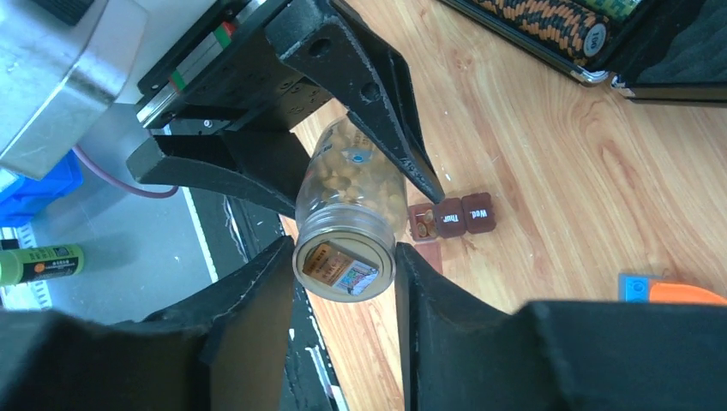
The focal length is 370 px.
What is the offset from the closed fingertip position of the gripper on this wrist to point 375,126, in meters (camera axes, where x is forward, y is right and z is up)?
(0.003, 0.013, 0.050)

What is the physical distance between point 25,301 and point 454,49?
79.8 centimetres

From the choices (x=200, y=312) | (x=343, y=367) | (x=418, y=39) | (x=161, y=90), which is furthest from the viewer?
(x=343, y=367)

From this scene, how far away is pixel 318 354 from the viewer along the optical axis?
45.1 centimetres

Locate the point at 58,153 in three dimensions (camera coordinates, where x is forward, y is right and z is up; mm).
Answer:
(86, -71, 12)

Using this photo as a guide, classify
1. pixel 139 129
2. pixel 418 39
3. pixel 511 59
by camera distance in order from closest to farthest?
pixel 511 59 < pixel 418 39 < pixel 139 129

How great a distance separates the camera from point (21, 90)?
0.240 feet

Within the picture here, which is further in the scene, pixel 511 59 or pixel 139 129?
pixel 139 129

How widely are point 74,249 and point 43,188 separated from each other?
10.3cm

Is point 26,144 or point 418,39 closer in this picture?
point 26,144

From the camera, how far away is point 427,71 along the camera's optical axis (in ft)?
1.337

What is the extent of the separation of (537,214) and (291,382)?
353 mm

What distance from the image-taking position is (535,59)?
37.1 centimetres

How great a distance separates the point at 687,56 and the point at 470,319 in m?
0.340

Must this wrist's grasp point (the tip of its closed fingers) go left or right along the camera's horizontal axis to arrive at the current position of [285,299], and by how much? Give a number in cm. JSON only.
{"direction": "left", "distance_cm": 2.0}

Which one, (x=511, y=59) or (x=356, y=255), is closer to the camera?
(x=356, y=255)

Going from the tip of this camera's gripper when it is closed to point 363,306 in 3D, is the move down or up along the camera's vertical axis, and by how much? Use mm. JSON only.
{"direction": "down", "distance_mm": 103}

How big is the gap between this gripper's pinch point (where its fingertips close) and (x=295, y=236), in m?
0.323

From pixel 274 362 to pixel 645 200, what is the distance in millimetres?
373

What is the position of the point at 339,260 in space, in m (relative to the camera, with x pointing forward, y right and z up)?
(0.138, -0.008, -0.021)

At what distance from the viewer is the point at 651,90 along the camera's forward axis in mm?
277

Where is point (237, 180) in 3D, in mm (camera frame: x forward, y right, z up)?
(163, -55, 10)

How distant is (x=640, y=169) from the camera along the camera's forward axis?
0.340m

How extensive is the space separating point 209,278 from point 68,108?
1.528ft

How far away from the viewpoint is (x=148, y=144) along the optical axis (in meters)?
0.136

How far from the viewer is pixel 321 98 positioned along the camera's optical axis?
0.199m

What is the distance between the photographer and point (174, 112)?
141 mm
